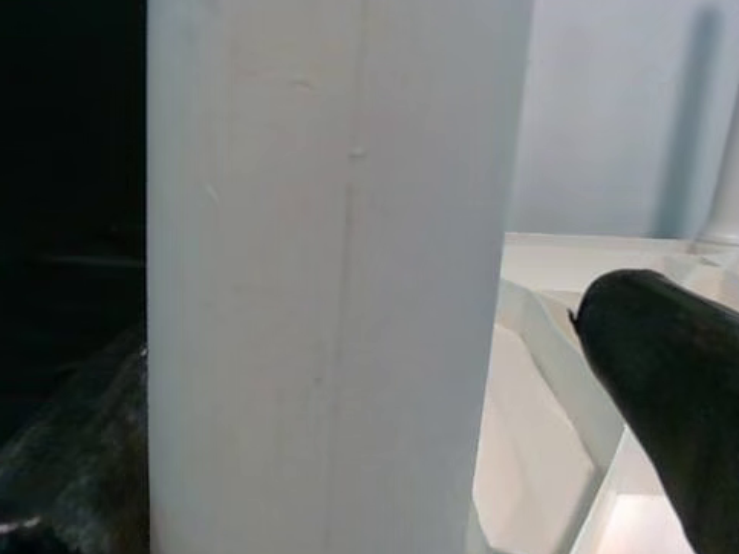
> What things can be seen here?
A pale upright panel, a rounded black object, white molded surfaces, a pale bluish wall and a dark area.
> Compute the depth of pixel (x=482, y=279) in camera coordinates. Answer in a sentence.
In this image, the depth of pixel (x=482, y=279) is roughly 6.3 centimetres.
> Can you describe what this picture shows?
A close-up of a tall, pale, slightly scuffed upright surface, with darkness to its left and a rounded black object in front of white molded shapes to its right.
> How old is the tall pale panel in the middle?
I can't tell its age from a photo.
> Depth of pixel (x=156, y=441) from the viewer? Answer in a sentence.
From the viewpoint of this photo, pixel (x=156, y=441) is 6.4 centimetres away.
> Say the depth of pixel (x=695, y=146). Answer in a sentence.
Judging by eye, pixel (x=695, y=146) is 59.1 centimetres from the camera.
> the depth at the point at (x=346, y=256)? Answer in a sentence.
The distance between the camera and the point at (x=346, y=256) comes out to 5.7 centimetres.
